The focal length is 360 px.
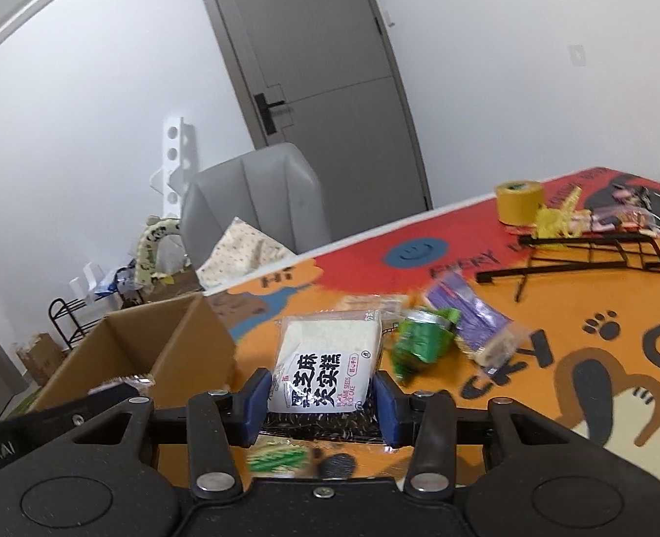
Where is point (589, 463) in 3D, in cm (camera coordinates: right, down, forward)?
(5.2, 3.7, 5.1)

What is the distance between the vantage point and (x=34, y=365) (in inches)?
72.60

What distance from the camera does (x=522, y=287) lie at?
0.362m

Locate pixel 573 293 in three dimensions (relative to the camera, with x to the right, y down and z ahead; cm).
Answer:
(25.7, 2.2, 32.3)

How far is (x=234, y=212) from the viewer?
111.6 cm

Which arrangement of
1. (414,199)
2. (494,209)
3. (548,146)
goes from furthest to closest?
(414,199) → (548,146) → (494,209)

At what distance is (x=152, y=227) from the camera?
5.048 ft

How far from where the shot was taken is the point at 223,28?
1557 mm

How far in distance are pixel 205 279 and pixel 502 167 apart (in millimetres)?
1069

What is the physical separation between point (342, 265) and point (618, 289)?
1.249ft

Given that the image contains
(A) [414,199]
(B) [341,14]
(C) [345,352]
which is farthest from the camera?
(A) [414,199]

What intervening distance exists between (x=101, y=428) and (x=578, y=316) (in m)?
0.373

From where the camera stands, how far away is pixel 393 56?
1.735 m

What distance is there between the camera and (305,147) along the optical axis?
188.6cm

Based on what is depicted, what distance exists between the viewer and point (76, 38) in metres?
1.388

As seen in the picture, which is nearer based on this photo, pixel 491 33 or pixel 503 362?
pixel 503 362

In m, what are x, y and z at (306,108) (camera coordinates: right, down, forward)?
(-0.123, -0.847, 1.804)

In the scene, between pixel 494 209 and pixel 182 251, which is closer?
pixel 494 209

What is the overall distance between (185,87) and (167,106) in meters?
0.139

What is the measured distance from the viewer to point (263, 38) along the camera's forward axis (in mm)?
1617

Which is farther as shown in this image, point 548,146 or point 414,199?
point 414,199

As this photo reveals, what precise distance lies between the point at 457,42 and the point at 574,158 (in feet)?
2.114

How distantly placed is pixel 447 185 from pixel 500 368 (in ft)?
5.321
